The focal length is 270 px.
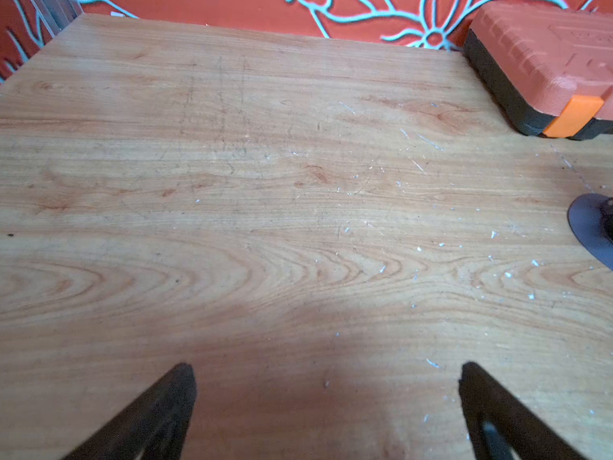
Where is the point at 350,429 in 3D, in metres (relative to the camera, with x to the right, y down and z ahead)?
(0.022, 0.092, 0.132)

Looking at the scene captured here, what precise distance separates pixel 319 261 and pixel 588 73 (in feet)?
1.01

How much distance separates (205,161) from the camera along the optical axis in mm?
226

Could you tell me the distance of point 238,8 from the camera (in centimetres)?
34.5

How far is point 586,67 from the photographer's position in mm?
238

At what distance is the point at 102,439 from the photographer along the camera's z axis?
0.07m

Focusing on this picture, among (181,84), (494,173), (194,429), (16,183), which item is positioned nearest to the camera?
(194,429)

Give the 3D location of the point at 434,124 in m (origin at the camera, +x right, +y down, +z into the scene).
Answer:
(0.136, -0.105, 0.272)

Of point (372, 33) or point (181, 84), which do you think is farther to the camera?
point (372, 33)

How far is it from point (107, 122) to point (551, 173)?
41.0 centimetres

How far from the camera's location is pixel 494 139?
26.2 cm

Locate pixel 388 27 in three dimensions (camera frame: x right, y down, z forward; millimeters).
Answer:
(117, -268, 364)

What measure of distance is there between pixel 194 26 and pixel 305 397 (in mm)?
424

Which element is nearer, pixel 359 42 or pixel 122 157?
pixel 122 157

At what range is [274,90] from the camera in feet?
0.95

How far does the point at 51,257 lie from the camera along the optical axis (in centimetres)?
17.6

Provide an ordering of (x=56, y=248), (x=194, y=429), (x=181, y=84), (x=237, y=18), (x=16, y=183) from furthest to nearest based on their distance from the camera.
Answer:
1. (x=237, y=18)
2. (x=181, y=84)
3. (x=16, y=183)
4. (x=56, y=248)
5. (x=194, y=429)

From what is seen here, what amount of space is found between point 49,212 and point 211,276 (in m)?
0.12

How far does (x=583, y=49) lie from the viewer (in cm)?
26.3

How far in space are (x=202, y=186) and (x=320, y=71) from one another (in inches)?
8.11

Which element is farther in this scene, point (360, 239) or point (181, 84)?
point (181, 84)

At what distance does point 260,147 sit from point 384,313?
0.16 meters

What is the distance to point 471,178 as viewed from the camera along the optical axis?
230mm
